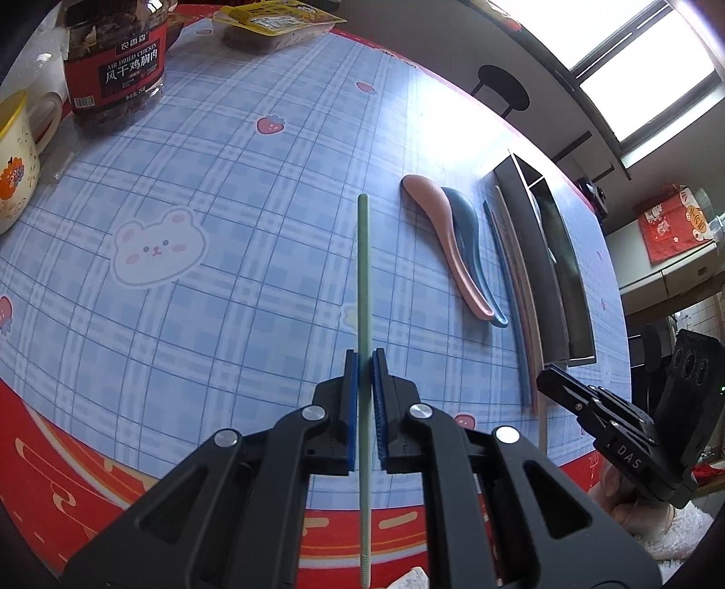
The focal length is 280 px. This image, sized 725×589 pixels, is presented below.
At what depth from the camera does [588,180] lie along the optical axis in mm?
1039

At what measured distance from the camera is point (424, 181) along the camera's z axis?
23.1 centimetres

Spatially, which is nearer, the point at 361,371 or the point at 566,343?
the point at 361,371

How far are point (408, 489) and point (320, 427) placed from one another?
12.8 cm

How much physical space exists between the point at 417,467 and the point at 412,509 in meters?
0.127

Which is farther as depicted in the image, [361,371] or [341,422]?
[361,371]

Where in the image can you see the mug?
(16, 159)

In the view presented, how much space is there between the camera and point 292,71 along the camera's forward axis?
0.794 ft

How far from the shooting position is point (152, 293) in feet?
0.420

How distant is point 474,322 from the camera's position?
0.724 feet

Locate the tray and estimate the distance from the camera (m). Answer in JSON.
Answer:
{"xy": [546, 255], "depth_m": 0.247}

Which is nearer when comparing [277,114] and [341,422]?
[341,422]

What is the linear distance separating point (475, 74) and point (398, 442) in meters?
1.375

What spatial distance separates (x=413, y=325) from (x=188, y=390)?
15.1 cm

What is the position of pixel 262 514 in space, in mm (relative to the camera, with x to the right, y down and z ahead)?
(-21, 47, 42)

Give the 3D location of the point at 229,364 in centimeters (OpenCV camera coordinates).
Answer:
(-7.3, 4.0, 13.7)

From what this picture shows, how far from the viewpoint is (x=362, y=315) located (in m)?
0.120

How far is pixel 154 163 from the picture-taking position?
14.8cm

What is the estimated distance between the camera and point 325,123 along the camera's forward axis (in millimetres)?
228
